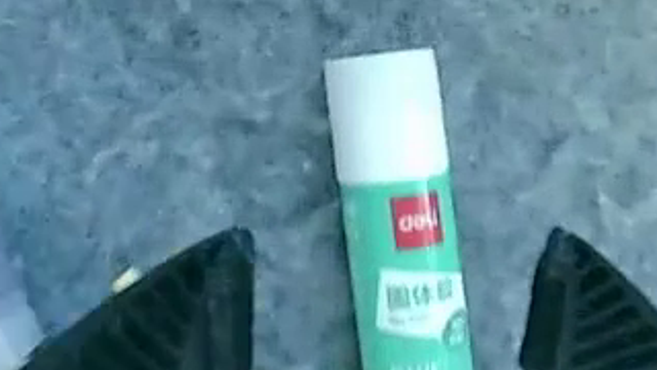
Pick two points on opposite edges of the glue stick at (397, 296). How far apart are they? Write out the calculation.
True size ≈ 1.9 cm
Endpoints: (354, 302), (462, 288)
Size in the image = √((462 − 354)² + (302 − 288)²) = 109 px
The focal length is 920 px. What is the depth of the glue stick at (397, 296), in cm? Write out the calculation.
Distance = focal length × true size ÷ size in the image = 920 × 1.9 ÷ 109 = 16.0 cm
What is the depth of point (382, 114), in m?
0.16
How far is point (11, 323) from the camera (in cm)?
16.6
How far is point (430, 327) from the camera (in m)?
0.16
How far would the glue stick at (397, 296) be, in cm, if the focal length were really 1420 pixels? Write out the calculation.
Distance = focal length × true size ÷ size in the image = 1420 × 1.9 ÷ 109 = 24.8 cm
